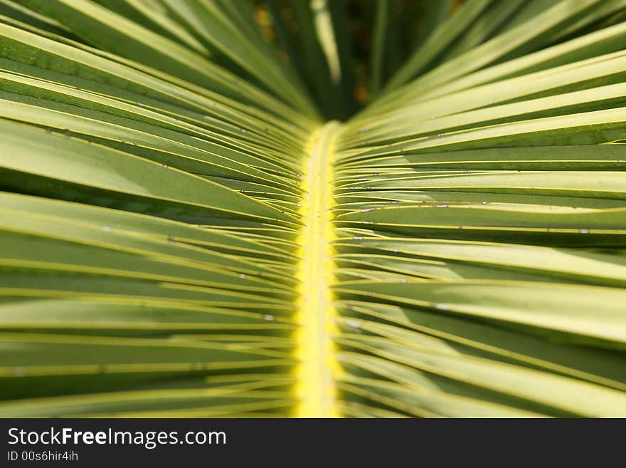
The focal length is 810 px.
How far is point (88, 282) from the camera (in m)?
0.273
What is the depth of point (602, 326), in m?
0.268
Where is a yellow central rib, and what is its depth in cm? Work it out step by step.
Pixel: (317, 284)
Endpoints: (315, 417), (326, 124)
Size in pixels = sqrt((326 - 315)**2 + (417 - 124)**2) = 293 px
Actual size ~ 11.0 cm
Depth = focal length * actual size / size in pixels = 810 * 11.0 / 293 = 30.4 cm
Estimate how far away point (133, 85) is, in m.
0.353
